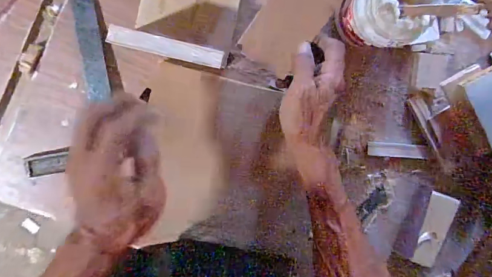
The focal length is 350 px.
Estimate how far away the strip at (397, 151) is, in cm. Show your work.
Edge pixels: (366, 148), (428, 152)
True size ≈ 8.3 cm
Size in pixels = √((428 − 366)² + (152 − 148)²) = 62 px
Depth = focal length × true size / size in pixels = 350 × 8.3 / 62 = 46.9 cm
